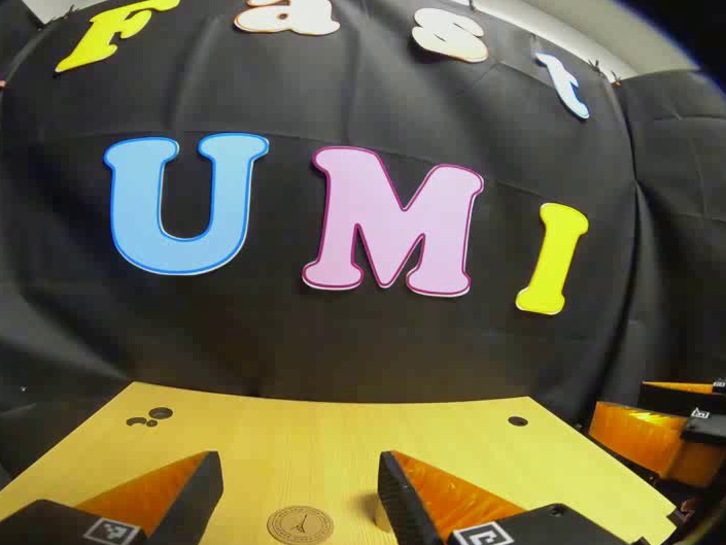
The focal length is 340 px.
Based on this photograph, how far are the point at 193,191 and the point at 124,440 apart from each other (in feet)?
1.812

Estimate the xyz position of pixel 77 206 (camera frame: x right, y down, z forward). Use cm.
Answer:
(-58.4, -18.6, 49.1)

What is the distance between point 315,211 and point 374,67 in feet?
1.316

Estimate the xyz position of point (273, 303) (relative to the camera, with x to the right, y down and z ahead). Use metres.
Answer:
(-0.177, 0.068, 0.632)

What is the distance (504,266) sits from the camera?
2.302 feet

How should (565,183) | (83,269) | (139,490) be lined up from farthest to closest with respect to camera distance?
(565,183) > (83,269) > (139,490)

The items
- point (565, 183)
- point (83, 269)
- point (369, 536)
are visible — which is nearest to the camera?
point (369, 536)

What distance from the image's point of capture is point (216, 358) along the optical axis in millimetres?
637

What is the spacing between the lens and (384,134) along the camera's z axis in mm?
620

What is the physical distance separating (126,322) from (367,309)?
52.8 centimetres

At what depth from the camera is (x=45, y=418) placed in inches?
16.06

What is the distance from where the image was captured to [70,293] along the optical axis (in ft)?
1.664

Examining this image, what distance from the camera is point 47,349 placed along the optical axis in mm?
472

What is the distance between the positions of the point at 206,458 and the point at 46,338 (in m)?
0.731

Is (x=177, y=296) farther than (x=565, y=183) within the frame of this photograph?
No

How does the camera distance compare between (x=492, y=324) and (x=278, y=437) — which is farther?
(x=492, y=324)

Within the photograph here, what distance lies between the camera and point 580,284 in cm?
73.1

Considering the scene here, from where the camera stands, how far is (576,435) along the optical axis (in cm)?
59.8

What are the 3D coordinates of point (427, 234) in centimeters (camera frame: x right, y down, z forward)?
(13.3, -8.9, 66.2)

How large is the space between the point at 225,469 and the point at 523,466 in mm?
547

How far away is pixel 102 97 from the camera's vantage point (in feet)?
1.515

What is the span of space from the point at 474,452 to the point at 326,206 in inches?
24.09

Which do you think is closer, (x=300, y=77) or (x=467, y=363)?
(x=300, y=77)
